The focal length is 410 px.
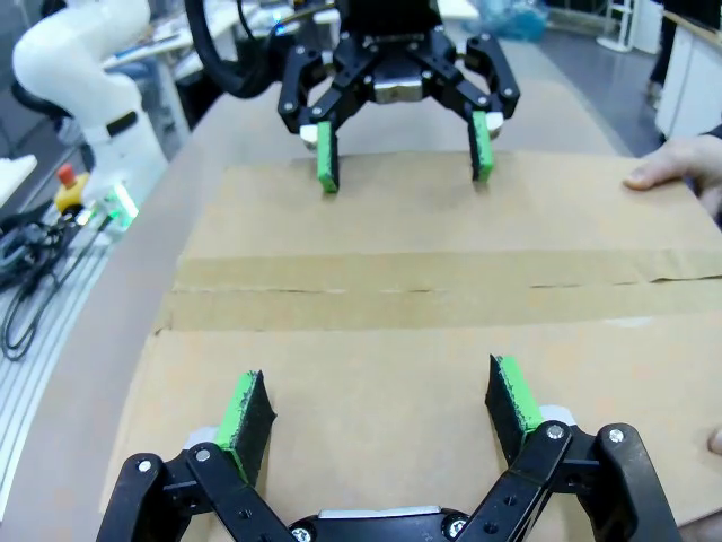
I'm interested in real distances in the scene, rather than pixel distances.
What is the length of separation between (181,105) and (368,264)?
5.636 feet

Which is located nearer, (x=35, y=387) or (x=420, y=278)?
(x=420, y=278)

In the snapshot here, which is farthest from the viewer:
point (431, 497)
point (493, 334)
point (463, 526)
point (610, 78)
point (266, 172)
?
point (610, 78)

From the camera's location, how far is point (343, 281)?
0.615ft

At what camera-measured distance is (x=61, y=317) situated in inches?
19.84

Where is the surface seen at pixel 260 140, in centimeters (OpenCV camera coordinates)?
(-13.5, -18.5, 51.7)

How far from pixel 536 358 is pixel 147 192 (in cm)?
64.6

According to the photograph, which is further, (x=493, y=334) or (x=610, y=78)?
(x=610, y=78)

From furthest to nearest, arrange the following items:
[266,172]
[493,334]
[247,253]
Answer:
[266,172] > [247,253] > [493,334]

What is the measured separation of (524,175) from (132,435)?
251mm

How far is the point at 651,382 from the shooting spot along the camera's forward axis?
0.450 ft

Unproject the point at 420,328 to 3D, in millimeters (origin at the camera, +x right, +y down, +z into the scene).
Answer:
(24, 20, 168)

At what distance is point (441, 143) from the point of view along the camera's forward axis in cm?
47.8

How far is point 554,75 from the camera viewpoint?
2.334 m

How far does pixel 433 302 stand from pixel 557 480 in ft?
0.322

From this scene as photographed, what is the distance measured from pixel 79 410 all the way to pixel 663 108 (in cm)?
290.2

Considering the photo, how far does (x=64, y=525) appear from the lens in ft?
0.648

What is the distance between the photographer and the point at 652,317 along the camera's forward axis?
0.158 metres

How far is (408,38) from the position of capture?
233 millimetres

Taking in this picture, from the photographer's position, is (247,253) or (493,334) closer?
(493,334)

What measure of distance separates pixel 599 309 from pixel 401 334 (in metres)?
0.092

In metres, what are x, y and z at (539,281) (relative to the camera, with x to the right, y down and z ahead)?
(0.082, 0.001, 0.179)

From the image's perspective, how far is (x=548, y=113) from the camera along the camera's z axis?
0.530 m
